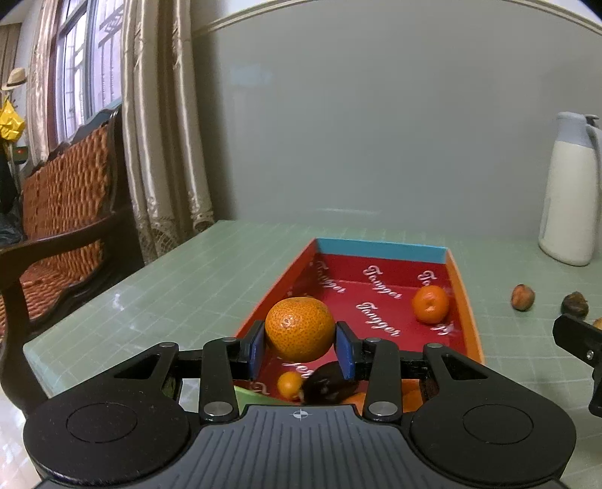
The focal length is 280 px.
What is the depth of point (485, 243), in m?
0.441
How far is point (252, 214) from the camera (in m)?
0.694
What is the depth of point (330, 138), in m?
0.548
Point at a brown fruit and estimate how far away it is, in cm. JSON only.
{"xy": [523, 296], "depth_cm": 24.6}
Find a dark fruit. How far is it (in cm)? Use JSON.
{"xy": [327, 386], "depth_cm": 16.4}
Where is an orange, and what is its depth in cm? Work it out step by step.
Location: (300, 325)
Edges: (265, 329), (335, 329)
Size in pixels = 335 - 265 = 70 px
True size ~ 3.4 cm
Depth = focal length * true size / size in pixels = 280 * 3.4 / 70 = 13.6 cm
